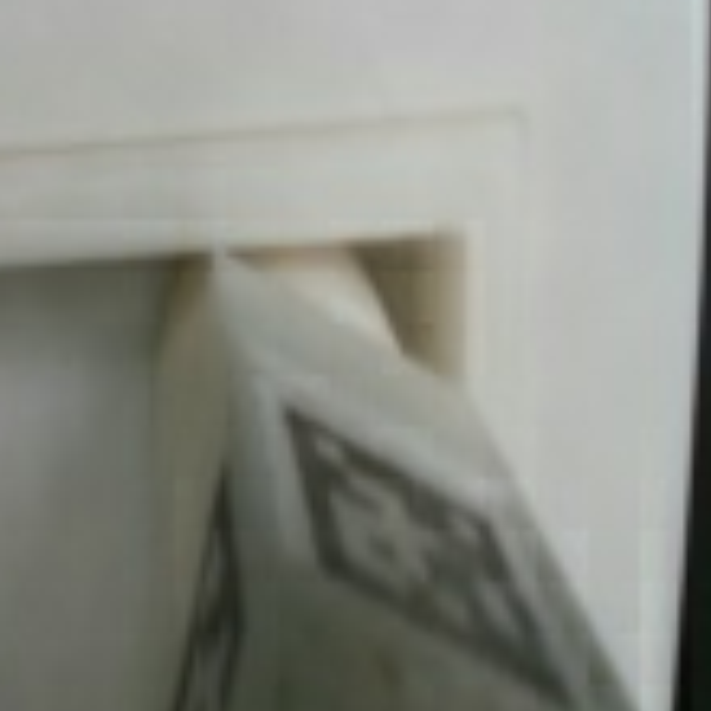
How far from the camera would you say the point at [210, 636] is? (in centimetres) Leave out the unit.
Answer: 7.8
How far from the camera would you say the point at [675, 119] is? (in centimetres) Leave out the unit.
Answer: 11.5
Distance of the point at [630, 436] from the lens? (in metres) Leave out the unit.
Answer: 0.120
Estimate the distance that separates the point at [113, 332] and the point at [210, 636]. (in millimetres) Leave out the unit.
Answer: 61
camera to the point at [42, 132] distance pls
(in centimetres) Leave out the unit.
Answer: 10.3
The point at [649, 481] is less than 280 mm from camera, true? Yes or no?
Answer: yes
